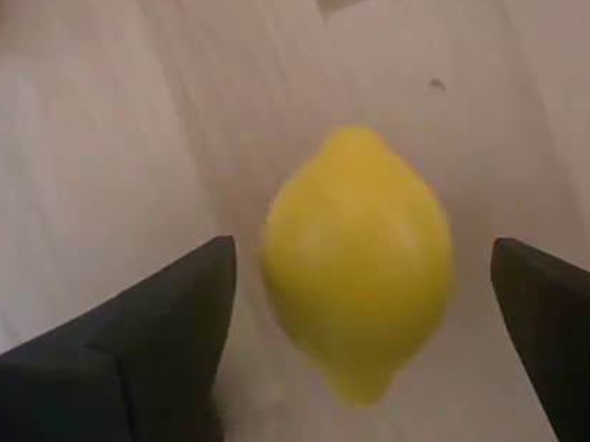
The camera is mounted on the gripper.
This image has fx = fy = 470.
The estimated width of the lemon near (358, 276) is 4.5 cm.
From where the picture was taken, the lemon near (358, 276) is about 9.2 cm away.
